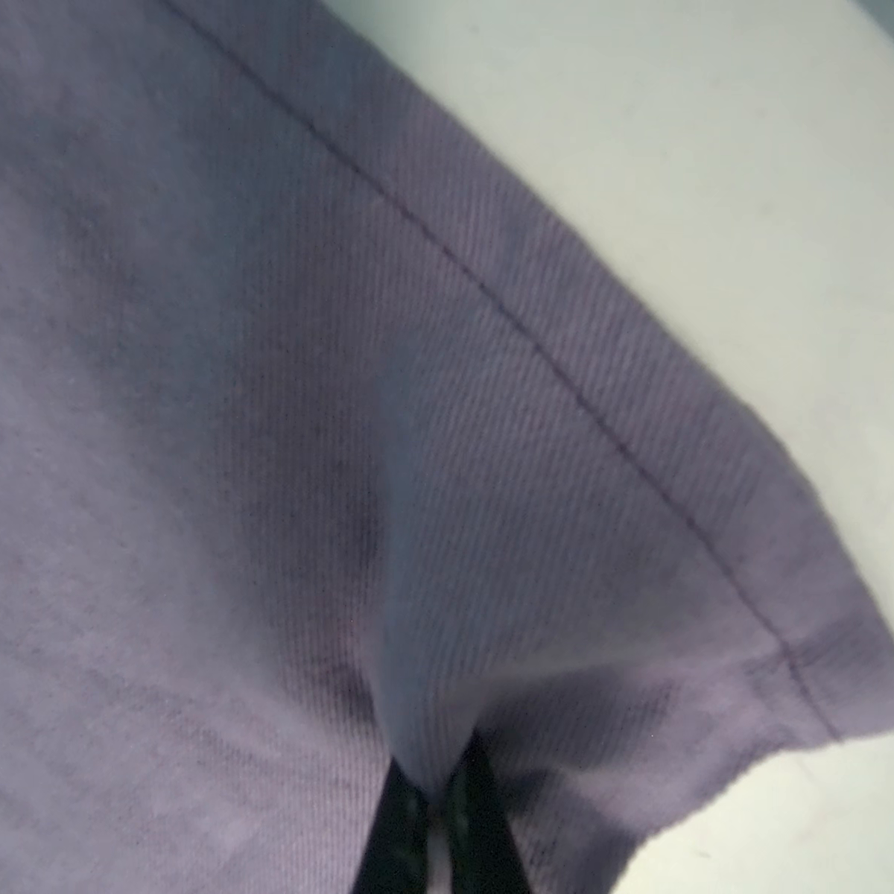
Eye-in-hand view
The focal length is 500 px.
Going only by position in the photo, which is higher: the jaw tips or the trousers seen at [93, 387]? the trousers seen at [93, 387]
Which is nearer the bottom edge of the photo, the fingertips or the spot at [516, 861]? the spot at [516, 861]
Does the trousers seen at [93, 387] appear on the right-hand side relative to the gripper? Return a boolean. false
